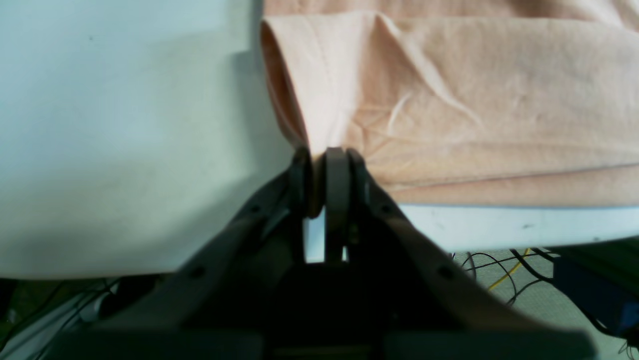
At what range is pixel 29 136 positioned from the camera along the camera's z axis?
0.480 feet

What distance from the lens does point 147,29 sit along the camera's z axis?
0.434 feet

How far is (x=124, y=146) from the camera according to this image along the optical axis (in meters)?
0.142

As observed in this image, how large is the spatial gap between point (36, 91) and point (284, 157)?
0.455 ft

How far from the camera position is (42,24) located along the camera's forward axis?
0.135 meters

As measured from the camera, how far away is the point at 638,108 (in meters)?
0.143

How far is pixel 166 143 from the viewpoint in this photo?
14.0cm

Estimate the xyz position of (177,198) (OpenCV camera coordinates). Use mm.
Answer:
(-78, 8, 143)

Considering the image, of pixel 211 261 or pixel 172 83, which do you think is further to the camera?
pixel 172 83

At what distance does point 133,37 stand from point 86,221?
103mm

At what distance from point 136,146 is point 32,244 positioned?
0.308ft

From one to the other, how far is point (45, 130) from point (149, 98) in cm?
6.5

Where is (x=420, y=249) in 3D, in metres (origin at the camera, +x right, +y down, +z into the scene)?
(0.024, 0.017, 0.069)

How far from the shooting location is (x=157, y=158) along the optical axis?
141 mm

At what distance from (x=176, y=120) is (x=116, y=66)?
41 millimetres

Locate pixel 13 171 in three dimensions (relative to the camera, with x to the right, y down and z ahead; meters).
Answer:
(-0.176, -0.007, 0.150)

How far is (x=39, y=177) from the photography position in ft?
0.490

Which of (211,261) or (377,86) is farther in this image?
(377,86)

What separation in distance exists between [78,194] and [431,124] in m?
0.194

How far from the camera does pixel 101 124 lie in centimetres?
14.2
